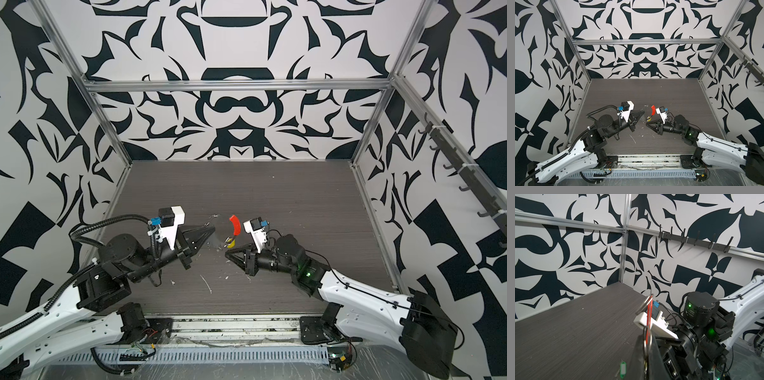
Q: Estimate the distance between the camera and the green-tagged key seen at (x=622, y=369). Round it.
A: approx. 40 cm
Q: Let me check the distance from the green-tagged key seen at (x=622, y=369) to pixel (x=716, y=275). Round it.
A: approx. 64 cm
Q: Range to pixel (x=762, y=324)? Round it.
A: approx. 53 cm
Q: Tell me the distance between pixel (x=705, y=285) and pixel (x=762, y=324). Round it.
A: approx. 33 cm
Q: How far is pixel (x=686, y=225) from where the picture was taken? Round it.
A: approx. 60 cm
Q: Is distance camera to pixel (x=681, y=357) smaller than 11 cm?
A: no
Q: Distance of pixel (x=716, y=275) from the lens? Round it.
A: approx. 58 cm
